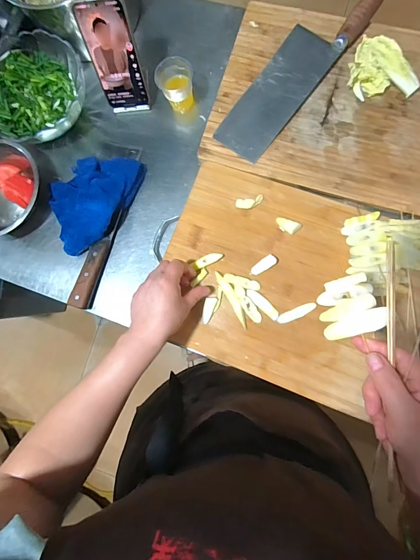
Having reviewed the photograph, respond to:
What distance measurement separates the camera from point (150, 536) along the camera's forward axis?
0.184 metres

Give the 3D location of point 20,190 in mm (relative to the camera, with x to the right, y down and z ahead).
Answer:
(-332, -157, 550)

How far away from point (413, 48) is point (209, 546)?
690 millimetres

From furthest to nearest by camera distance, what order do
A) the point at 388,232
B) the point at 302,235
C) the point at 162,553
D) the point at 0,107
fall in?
the point at 0,107, the point at 302,235, the point at 388,232, the point at 162,553

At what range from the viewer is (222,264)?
49.6 cm

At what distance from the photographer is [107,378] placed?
364 mm

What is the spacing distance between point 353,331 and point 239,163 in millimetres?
330

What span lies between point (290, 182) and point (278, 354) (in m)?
0.273

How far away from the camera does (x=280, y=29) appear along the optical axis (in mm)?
530

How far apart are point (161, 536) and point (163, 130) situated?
22.63 inches

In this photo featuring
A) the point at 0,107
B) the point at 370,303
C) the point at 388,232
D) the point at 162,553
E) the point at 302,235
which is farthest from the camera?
the point at 0,107

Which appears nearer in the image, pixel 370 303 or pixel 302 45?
pixel 370 303

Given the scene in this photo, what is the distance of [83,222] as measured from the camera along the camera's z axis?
1.695ft

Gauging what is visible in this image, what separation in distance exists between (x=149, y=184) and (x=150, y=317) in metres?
0.265

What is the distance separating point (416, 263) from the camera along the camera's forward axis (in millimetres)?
440

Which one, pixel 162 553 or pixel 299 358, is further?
pixel 299 358

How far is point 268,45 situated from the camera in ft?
1.742

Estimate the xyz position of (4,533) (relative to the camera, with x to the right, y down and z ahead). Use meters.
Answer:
(-0.112, 0.139, 0.175)

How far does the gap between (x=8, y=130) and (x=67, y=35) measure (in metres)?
0.202

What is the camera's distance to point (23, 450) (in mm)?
324

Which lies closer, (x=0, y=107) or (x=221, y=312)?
(x=221, y=312)

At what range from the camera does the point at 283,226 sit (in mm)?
488

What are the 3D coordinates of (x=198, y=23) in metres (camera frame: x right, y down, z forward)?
(-0.022, -0.481, 0.581)
